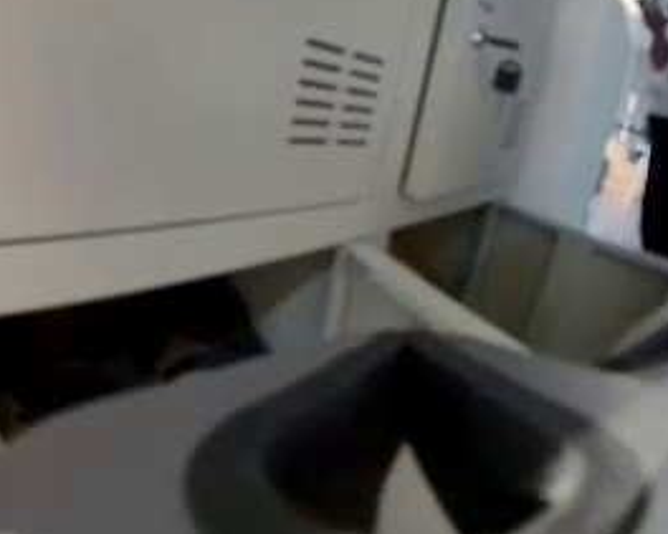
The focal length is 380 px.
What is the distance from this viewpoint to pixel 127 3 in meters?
0.117

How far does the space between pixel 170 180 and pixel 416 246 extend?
48.8 centimetres

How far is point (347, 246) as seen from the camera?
0.284 metres

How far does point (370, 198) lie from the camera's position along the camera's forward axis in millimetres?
275

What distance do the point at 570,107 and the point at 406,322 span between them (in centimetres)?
41.4

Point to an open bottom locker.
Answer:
(107, 353)

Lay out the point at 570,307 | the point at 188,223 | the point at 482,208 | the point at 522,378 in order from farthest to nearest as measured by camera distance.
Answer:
the point at 482,208 → the point at 570,307 → the point at 188,223 → the point at 522,378

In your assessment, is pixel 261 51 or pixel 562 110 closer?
pixel 261 51

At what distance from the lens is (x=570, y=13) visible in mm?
392

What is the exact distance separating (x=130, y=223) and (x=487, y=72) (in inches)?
11.59

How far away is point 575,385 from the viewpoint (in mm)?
71

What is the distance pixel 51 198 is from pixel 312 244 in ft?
0.501

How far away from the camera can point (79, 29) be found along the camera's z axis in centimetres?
11.3

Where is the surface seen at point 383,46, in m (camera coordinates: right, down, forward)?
(0.028, -0.138, 0.211)

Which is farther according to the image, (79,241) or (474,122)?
(474,122)

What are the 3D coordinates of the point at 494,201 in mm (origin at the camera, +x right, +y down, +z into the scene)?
(211, -80, 469)

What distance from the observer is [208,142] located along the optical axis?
0.173m

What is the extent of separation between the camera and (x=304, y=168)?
0.220 meters
